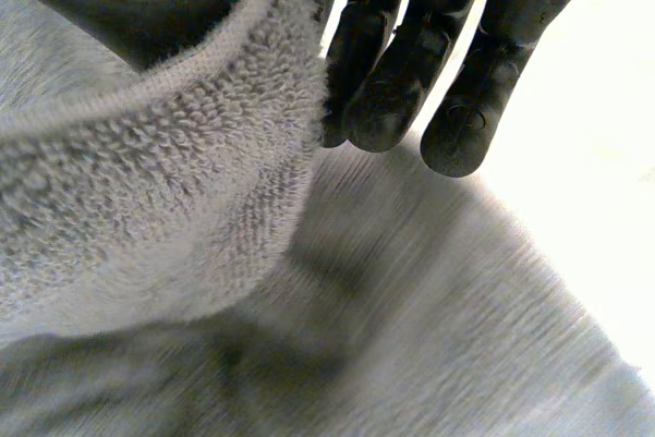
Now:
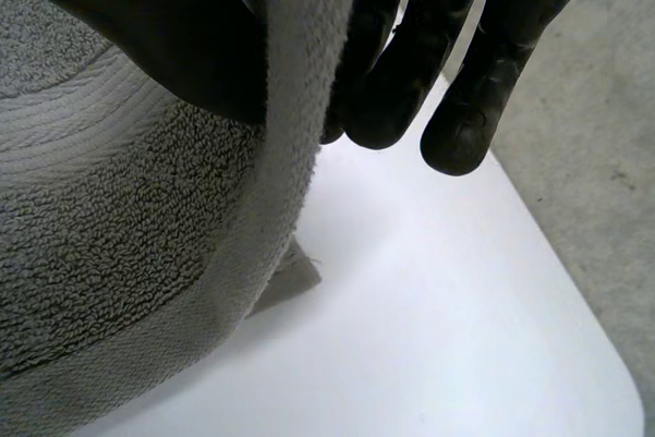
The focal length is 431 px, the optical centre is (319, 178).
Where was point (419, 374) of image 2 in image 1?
out of view
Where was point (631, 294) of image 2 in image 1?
out of view
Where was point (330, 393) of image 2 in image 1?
out of view
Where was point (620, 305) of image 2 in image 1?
out of view
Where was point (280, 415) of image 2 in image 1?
out of view
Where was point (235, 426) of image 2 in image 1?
out of view
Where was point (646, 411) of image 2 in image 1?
out of view
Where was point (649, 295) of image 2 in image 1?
out of view
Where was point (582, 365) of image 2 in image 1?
out of view
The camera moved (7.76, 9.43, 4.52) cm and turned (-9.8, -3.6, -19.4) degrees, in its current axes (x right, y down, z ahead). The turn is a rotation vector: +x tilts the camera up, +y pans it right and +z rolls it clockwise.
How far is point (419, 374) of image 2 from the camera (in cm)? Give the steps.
Match in image 1: out of view, so can't triangulate
Depth by eye: about 25.5 cm
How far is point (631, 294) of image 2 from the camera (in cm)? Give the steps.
Match in image 1: out of view, so can't triangulate
Depth by eye: about 49.6 cm
